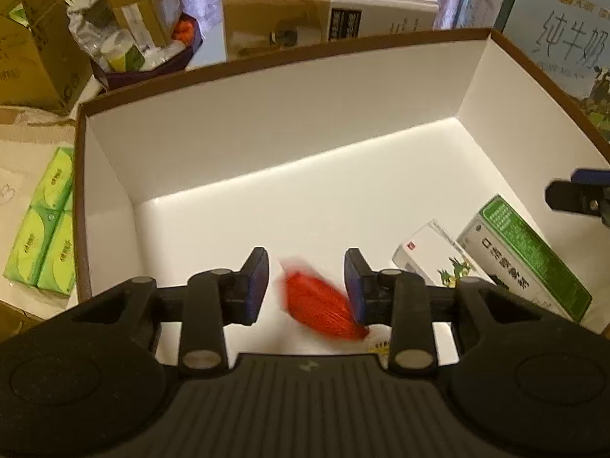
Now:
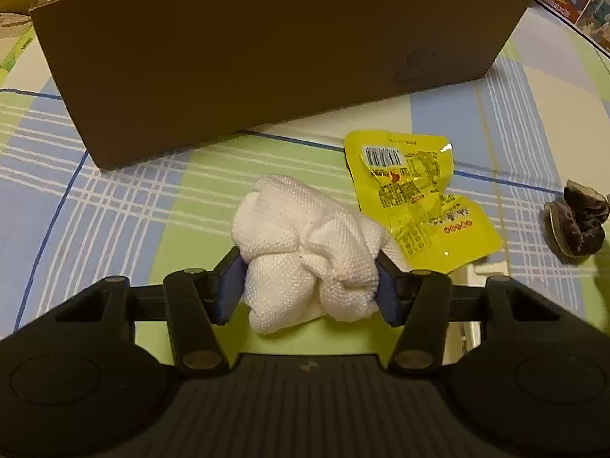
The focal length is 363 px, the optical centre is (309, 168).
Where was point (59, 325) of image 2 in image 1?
on the gripper
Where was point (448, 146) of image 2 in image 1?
hidden
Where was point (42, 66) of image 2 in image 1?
hidden
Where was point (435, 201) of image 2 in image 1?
out of view
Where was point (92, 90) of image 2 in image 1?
out of view
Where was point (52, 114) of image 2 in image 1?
hidden
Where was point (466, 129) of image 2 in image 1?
hidden
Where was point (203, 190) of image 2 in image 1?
out of view
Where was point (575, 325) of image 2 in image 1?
on the gripper
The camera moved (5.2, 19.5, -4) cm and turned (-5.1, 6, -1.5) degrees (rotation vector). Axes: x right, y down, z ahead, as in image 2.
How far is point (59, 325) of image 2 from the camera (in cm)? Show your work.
Same point in image 1: it moves with the camera, so can't triangulate
Depth ≈ 6.0 cm
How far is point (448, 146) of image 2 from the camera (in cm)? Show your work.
Same point in image 1: hidden, so can't triangulate
Depth ≈ 25.0 cm
